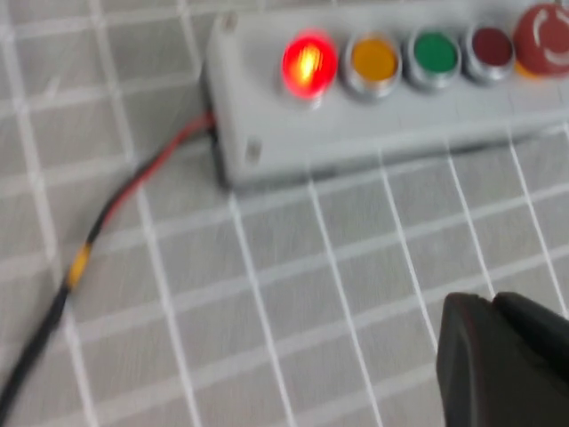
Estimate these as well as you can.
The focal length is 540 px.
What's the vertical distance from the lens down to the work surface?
0.293 meters
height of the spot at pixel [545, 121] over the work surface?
0.058 meters
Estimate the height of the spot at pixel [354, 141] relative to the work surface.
0.063 meters
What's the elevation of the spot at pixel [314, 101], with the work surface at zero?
0.069 meters
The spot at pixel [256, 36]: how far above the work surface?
0.065 meters
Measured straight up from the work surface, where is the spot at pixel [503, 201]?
0.000 meters
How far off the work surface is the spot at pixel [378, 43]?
0.074 meters
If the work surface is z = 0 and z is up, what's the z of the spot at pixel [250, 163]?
0.062 meters
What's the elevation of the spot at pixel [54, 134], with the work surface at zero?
0.000 meters
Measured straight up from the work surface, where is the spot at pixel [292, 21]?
0.065 meters
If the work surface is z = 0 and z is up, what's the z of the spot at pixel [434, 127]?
0.063 meters
